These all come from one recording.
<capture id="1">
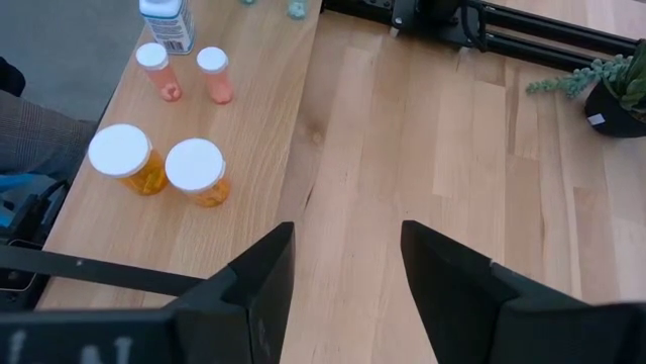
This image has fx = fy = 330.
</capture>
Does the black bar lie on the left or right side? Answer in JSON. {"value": "left"}
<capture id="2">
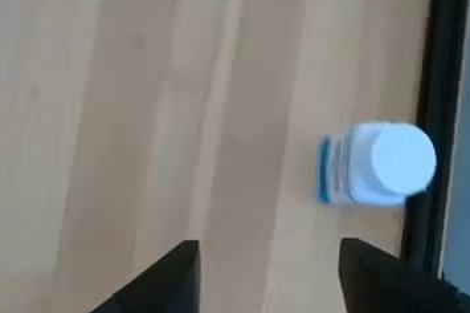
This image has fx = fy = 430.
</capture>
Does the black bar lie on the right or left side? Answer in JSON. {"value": "right"}
